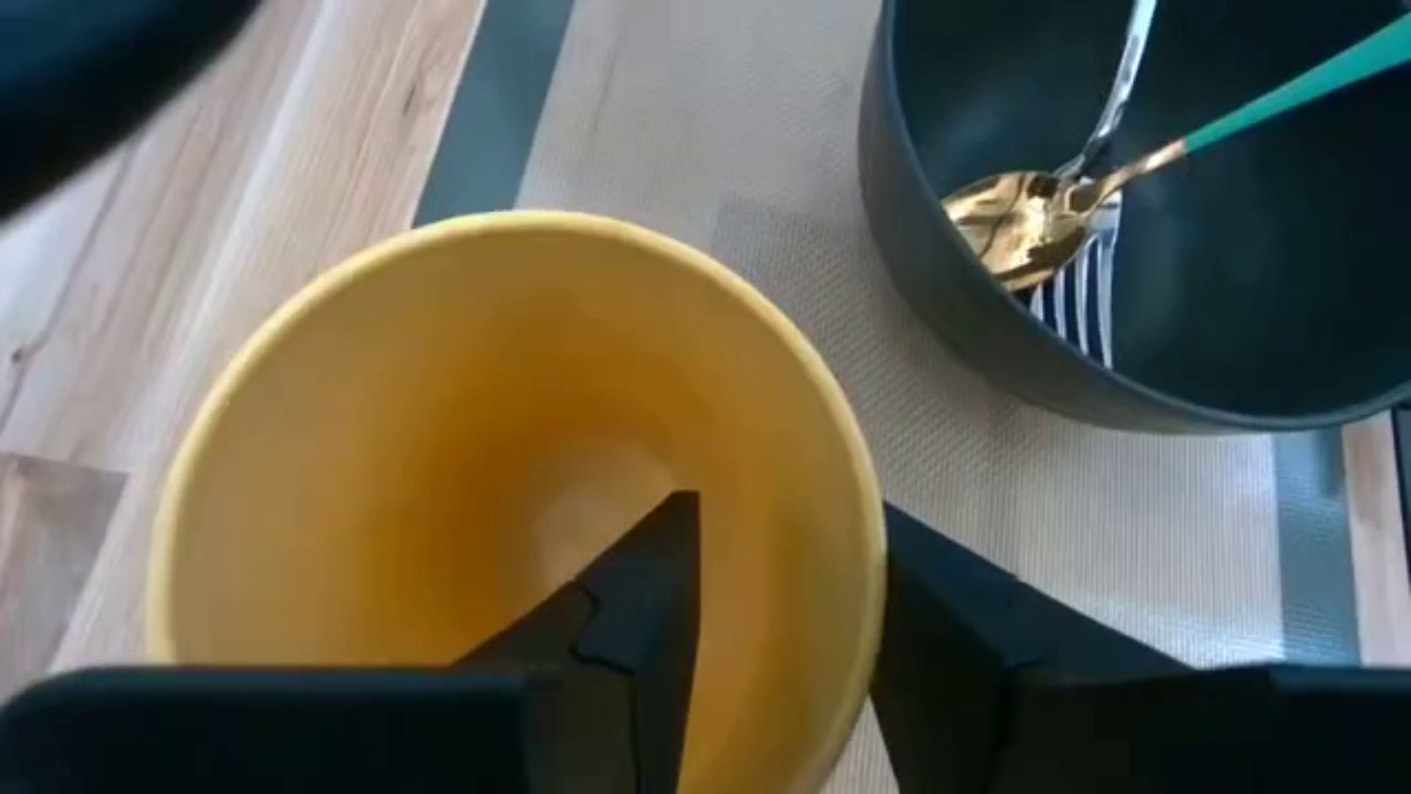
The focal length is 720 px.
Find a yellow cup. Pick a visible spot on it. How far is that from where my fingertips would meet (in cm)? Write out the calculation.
Where the fingertips would meet: pixel (776, 530), depth ≈ 11.0 cm
Yellow cup: pixel (519, 477), depth ≈ 15.0 cm
Ahead = object depth - fingertip depth = 15.0 - 11.0 = 4.0 cm
Right of the fingertips ≈ -5.0 cm
Down from the fingertips ≈ -0.4 cm
Distance = √(ahead² + right² + down²) = √(4.0² + (-5.0)² + (-0.4)²) = 6.4 cm
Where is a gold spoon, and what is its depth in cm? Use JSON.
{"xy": [1019, 221], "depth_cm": 20.7}
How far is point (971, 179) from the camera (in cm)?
22.5
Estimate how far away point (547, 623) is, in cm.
6.6
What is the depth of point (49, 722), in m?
0.036
